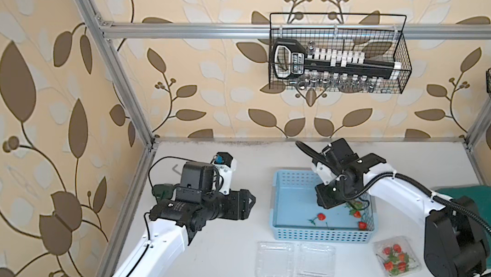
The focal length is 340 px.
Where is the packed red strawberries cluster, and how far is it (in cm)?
(397, 263), 92.5 cm
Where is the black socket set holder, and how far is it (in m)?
(321, 68), 0.867 m
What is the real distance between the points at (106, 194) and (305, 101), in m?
0.692
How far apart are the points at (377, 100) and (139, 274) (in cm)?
92.8
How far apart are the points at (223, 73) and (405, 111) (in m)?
0.634
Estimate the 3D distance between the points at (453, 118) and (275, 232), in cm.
76.6
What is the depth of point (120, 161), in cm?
108.3
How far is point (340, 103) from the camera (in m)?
1.152
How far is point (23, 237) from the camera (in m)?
0.710
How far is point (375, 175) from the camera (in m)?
0.673
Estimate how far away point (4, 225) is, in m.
0.659
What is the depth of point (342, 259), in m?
0.940
